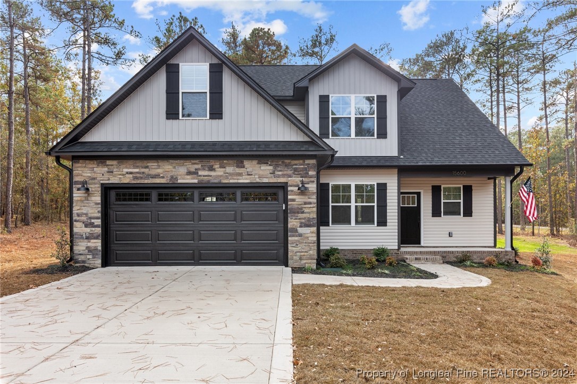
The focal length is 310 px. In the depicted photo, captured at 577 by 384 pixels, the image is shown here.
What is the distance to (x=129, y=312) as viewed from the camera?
4.77 metres

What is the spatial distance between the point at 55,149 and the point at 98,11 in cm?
997

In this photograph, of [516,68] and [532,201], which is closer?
[532,201]

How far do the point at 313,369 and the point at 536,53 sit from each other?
892 inches

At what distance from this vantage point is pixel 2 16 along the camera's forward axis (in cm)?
1377

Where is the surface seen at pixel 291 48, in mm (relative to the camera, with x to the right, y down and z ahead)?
(234, -9741, 21219)

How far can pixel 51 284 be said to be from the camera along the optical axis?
642cm

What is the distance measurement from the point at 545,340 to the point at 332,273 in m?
4.26

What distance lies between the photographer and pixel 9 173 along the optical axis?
13609 millimetres

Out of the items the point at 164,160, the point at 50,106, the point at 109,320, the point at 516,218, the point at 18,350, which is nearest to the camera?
the point at 18,350

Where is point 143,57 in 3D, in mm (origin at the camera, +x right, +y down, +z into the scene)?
(-8376, -7807, 18078)

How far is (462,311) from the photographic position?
4.88m

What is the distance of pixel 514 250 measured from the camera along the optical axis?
30.9 ft

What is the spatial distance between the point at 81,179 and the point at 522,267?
480 inches

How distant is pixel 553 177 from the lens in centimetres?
2141

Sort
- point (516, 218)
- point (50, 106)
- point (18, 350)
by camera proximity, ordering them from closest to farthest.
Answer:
1. point (18, 350)
2. point (50, 106)
3. point (516, 218)

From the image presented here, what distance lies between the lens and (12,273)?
750 centimetres

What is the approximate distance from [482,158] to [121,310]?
10154 millimetres

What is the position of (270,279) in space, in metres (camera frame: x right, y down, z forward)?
(-0.39, 1.91, 6.84)

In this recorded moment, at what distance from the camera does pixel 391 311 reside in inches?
189

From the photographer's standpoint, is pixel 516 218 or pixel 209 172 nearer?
pixel 209 172

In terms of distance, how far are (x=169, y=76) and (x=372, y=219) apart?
703 cm
